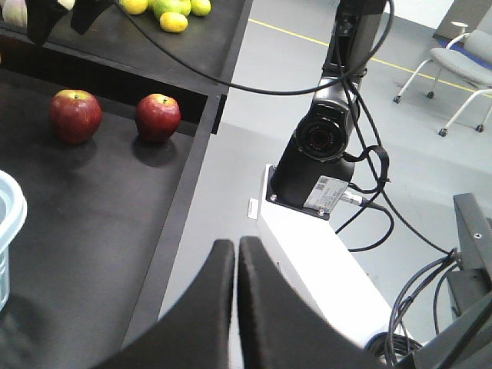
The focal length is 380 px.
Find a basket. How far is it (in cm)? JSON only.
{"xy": [12, 201], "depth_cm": 35.0}
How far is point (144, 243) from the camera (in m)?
0.52
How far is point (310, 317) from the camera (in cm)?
7.5
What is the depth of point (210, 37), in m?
1.14
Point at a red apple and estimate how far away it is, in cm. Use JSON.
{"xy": [75, 113], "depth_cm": 58.1}
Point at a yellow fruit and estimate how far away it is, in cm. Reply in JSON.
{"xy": [173, 22], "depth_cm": 105.6}
